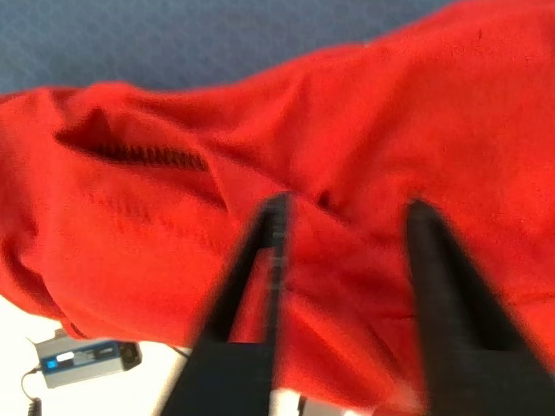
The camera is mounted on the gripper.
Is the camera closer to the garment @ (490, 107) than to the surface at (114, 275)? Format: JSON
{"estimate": true}
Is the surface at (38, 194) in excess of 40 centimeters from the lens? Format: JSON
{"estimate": false}
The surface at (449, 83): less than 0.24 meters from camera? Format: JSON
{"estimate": true}
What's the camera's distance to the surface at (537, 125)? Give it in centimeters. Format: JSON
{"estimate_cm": 13.9}
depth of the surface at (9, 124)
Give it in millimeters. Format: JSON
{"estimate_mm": 193}
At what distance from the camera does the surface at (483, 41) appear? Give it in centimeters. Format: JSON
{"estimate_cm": 13.4}
